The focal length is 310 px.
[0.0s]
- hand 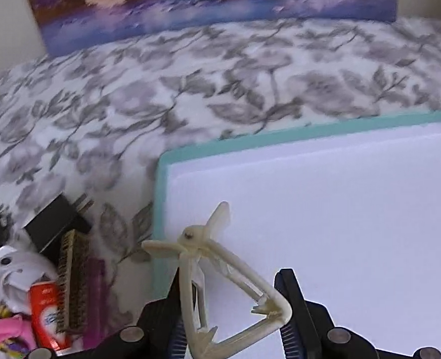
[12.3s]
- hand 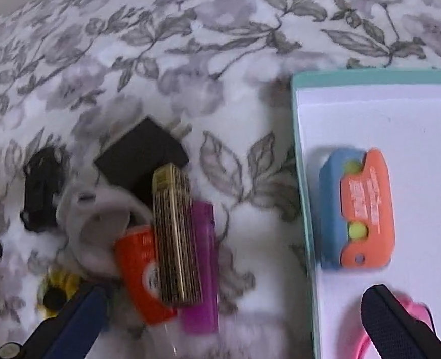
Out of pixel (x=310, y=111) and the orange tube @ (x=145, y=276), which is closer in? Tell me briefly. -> I'd say the orange tube @ (x=145, y=276).
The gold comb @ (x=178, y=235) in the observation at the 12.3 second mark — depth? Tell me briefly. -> Maybe 16.1 cm.
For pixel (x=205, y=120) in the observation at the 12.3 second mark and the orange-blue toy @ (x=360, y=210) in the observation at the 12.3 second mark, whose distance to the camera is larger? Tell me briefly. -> Pixel (x=205, y=120) in the observation at the 12.3 second mark, by depth.
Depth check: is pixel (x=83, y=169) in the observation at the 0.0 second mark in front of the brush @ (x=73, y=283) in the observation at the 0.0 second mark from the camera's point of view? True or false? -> false
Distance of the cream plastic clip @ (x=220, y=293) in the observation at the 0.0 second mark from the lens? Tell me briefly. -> Approximately 20.5 cm.
